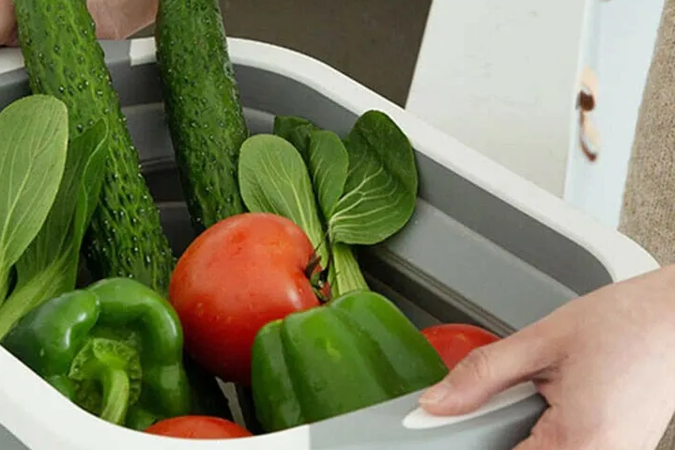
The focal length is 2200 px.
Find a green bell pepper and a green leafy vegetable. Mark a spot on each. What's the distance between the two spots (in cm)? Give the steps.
Green bell pepper: at (338, 362), depth ≈ 83.6 cm
Green leafy vegetable: at (5, 193), depth ≈ 91.6 cm
Offset in the image plane ≈ 14.8 cm
Depth offset = 91.6 − 83.6 = 8.0 cm
Total distance = √(offset in the image plane² + depth offset²) = √(14.8² + 8.0²) = 16.8 cm
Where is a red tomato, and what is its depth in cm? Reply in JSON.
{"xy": [241, 287], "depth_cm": 88.4}
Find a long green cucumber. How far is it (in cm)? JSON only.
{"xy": [84, 96], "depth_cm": 96.8}
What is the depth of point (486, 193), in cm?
92.2
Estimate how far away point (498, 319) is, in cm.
91.4
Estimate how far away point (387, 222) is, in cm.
95.6
